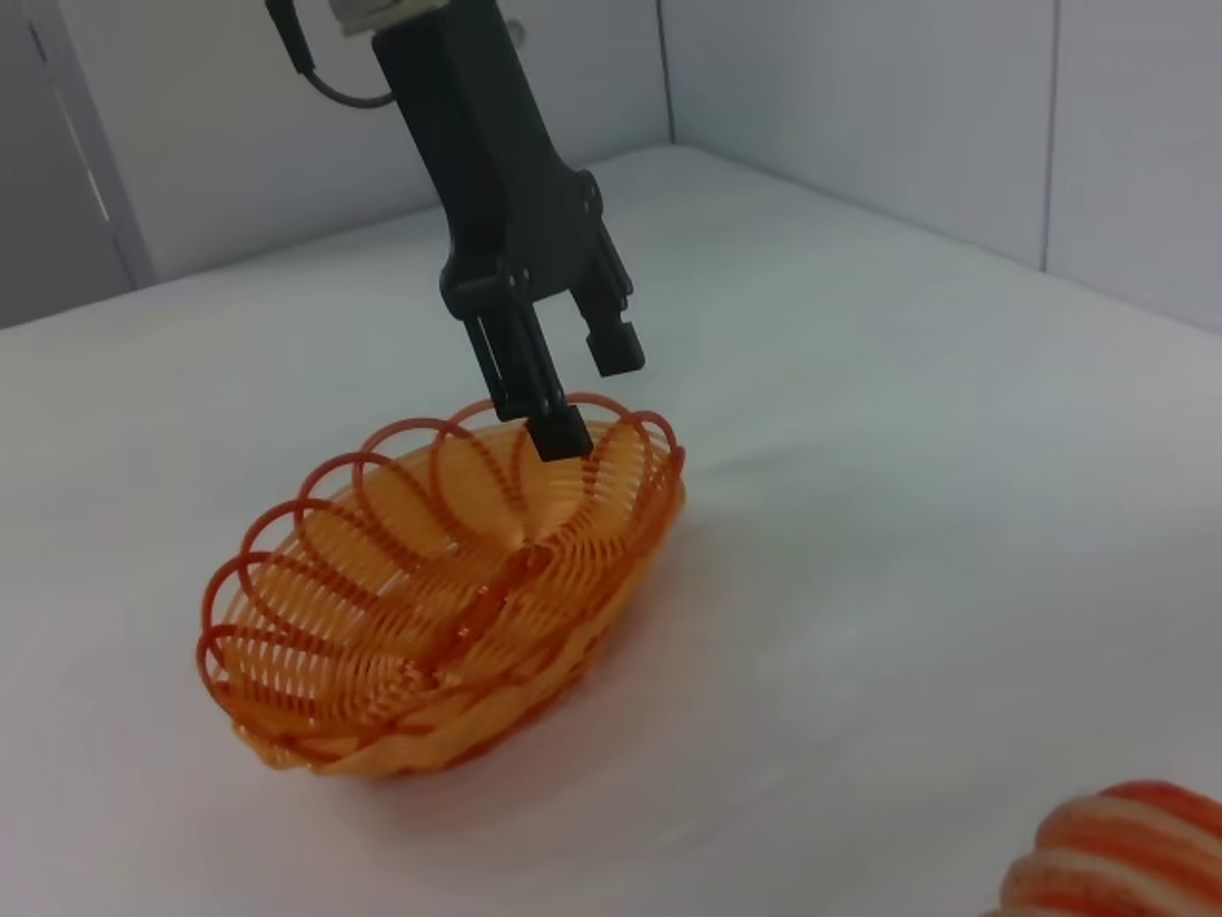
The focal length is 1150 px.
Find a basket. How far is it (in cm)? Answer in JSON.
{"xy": [434, 600], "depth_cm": 40.8}
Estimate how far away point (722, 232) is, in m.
0.716
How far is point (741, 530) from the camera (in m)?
0.429
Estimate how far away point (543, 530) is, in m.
0.421
